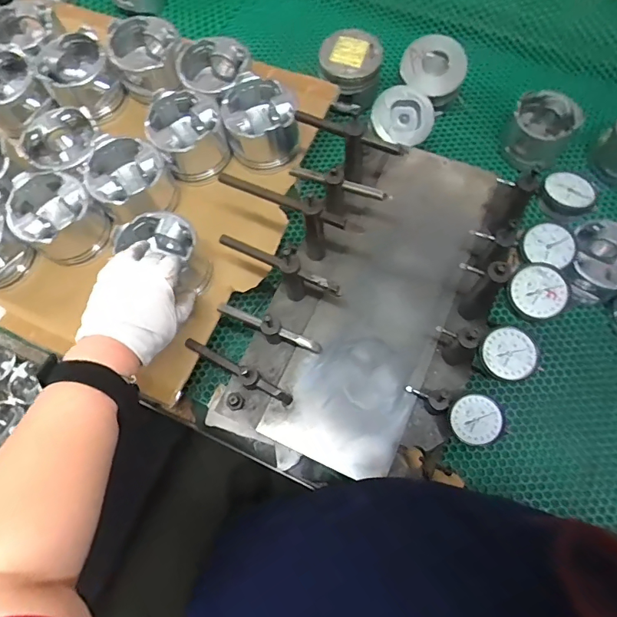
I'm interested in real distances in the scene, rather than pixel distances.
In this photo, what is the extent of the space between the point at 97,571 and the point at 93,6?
1.35m

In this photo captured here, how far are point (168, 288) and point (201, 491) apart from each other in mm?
899

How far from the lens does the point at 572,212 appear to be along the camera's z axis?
1.466 ft

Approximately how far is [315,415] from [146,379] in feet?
0.72

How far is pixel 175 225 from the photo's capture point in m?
0.53

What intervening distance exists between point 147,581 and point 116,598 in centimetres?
7.9

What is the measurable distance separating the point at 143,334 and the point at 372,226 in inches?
12.55

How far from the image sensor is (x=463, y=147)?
823mm

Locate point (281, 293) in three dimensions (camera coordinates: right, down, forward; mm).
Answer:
(-35, -19, 553)

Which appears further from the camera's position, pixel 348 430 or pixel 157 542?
pixel 157 542

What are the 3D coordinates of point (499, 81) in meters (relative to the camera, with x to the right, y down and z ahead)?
(0.345, -0.408, 0.783)

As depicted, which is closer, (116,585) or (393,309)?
(393,309)

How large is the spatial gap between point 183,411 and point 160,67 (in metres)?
0.51

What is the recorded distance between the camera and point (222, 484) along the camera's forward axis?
1.18 m

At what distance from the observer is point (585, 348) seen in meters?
0.66

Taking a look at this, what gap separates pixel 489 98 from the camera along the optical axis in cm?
82.9

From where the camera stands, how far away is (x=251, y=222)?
62.0 cm

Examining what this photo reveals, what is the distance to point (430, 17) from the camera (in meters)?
0.85

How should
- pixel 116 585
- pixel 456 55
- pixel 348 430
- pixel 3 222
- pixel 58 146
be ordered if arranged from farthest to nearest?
pixel 116 585 → pixel 456 55 → pixel 58 146 → pixel 3 222 → pixel 348 430

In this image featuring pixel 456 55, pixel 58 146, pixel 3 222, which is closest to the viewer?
pixel 3 222

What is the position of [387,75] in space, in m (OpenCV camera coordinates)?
(0.156, -0.462, 0.862)

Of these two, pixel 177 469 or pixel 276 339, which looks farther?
pixel 177 469

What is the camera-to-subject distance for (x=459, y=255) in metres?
0.55
